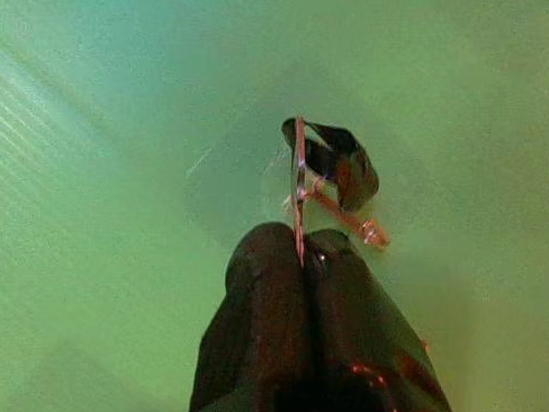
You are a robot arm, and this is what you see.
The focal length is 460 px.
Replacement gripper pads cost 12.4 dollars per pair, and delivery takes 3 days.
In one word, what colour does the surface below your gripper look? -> Green
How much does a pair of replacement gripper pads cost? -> A pair of replacement gripper pads costs 12.4 dollars.
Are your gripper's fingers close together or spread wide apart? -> Close together.
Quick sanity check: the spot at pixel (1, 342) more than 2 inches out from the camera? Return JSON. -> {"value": true}
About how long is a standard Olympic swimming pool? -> About 50 metres.
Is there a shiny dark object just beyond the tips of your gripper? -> Yes, there is.
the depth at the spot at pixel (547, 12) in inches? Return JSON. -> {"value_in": 5.7}
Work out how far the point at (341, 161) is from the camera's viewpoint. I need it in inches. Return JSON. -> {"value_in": 4.4}
